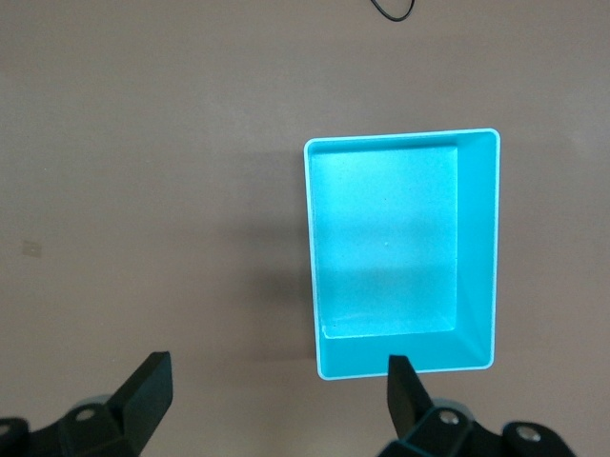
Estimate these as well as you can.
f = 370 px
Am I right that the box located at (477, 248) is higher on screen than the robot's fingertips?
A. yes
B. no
A.
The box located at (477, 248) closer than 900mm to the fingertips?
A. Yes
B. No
A.
